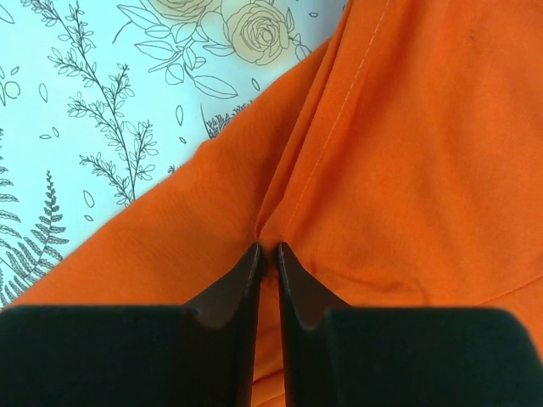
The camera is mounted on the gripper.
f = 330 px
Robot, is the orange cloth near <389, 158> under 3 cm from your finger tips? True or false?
False
